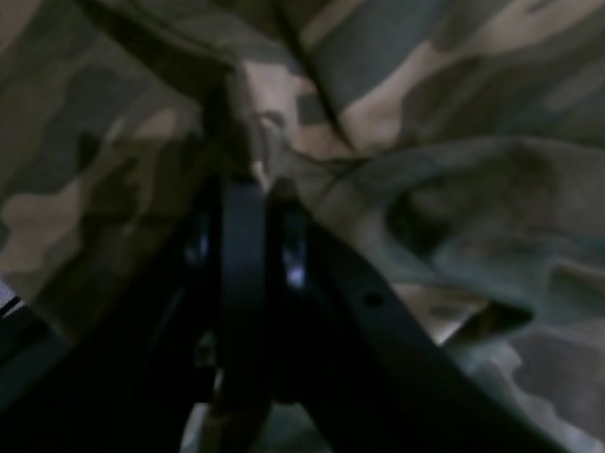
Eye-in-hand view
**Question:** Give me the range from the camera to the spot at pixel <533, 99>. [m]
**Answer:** 0.139 m.

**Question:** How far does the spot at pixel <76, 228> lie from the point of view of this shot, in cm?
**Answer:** 15.3 cm.

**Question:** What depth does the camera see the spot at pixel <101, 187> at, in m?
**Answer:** 0.151 m.

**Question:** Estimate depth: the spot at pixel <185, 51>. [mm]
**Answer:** 141 mm.

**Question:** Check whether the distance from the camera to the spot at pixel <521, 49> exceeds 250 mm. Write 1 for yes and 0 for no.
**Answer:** 0

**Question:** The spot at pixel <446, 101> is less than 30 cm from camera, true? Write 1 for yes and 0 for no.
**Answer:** 1

